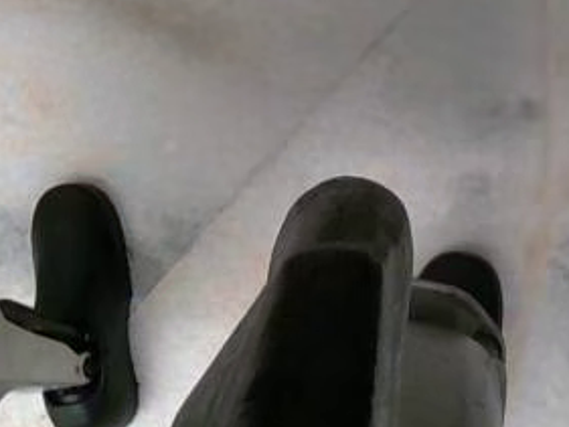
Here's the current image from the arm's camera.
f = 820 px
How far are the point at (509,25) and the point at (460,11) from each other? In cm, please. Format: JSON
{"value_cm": 3.9}

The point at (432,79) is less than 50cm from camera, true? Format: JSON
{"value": false}

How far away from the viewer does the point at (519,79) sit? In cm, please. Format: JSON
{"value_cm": 60.5}

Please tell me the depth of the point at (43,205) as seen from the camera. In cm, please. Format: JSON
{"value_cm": 67.6}

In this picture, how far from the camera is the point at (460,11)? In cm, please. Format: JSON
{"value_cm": 61.0}

